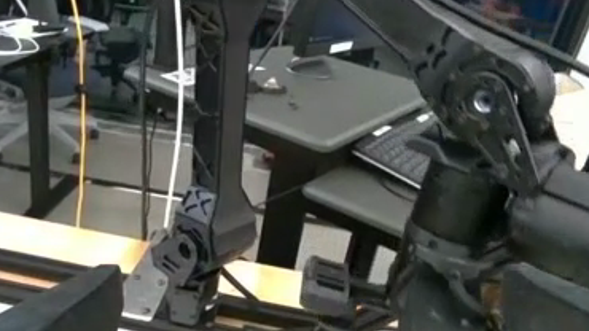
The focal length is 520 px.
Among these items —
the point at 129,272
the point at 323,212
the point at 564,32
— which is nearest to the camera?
the point at 129,272

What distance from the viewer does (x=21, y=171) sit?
2555mm

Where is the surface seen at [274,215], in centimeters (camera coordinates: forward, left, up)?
(89.0, 3.6, -8.8)

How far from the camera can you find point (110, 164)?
2.74m

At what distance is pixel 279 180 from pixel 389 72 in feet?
2.01

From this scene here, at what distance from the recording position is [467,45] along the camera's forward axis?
33.0cm

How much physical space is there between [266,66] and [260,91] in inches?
6.19

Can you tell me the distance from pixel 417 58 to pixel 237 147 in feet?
0.66

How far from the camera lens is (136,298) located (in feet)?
1.86

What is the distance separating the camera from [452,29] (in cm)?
33.7

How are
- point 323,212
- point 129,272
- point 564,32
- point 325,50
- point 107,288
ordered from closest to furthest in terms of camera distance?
1. point 107,288
2. point 129,272
3. point 323,212
4. point 325,50
5. point 564,32

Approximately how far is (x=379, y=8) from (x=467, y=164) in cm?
12.2

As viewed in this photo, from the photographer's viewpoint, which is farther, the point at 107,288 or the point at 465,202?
the point at 465,202

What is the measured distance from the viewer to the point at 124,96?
10.790 ft

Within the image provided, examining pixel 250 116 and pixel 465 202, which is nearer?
pixel 465 202

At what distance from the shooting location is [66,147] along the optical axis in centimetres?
261.8

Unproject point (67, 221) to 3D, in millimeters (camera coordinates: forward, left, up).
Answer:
(2207, 1009, -250)

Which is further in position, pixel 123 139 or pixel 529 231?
pixel 123 139

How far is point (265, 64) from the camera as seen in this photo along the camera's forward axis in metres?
1.15

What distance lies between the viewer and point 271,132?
0.84 meters

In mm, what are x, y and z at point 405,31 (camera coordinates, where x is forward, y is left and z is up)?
(356, -73, 89)

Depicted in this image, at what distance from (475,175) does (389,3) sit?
0.13 meters
